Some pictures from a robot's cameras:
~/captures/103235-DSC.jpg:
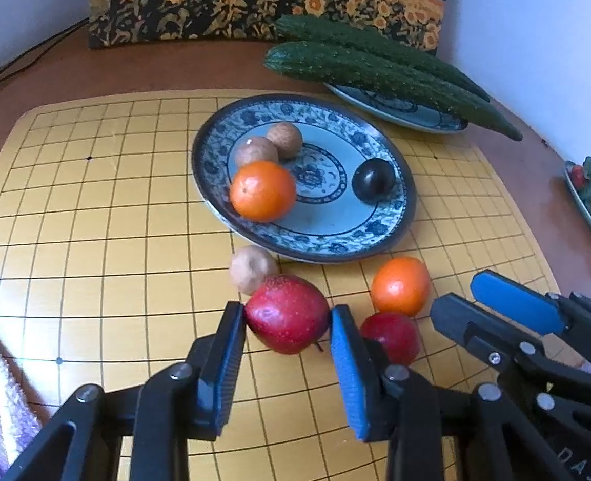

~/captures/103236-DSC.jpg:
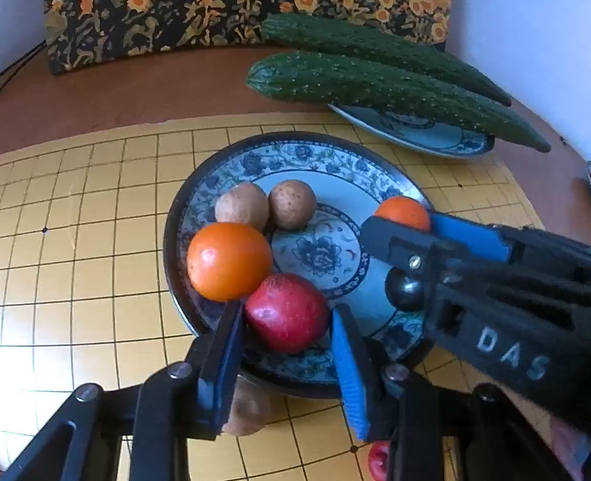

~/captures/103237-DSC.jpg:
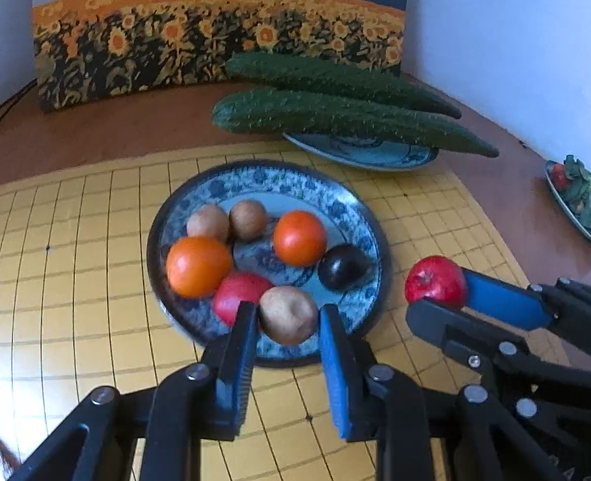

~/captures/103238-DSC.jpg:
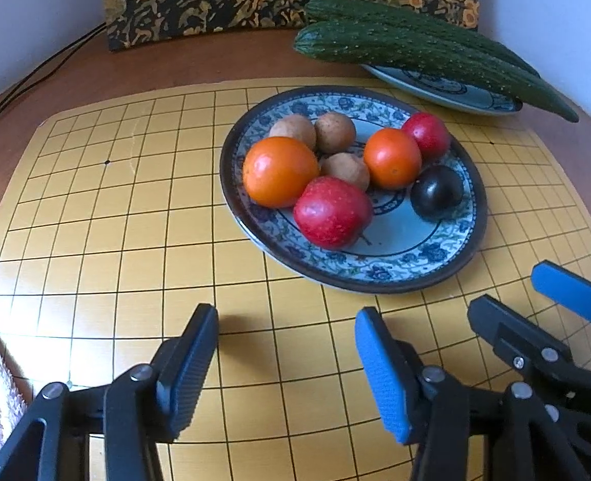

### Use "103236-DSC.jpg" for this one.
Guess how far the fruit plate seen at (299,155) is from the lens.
~7.4 inches

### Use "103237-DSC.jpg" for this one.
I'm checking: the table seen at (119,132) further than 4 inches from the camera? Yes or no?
yes

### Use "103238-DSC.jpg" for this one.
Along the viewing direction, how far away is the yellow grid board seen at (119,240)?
~5.7 inches

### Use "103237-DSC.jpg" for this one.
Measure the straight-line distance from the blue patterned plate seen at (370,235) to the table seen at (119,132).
~9.6 inches

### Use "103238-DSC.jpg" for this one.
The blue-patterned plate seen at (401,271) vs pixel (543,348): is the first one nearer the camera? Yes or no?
no

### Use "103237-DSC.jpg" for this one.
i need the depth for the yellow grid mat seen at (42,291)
~5.9 inches

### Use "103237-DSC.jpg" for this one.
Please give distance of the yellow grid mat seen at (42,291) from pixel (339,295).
~7.4 inches

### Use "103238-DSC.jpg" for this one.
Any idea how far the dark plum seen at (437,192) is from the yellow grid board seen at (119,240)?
~6.4 inches

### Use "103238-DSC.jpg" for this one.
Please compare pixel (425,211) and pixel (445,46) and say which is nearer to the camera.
pixel (425,211)

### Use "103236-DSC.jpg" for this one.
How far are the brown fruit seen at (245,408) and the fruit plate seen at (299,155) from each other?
~5.7 inches

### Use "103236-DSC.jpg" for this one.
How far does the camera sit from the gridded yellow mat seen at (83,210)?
~5.9 inches

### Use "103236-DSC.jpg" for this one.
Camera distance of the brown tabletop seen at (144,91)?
~8.6 inches

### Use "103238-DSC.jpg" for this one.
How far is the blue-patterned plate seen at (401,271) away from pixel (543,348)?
~2.9 inches

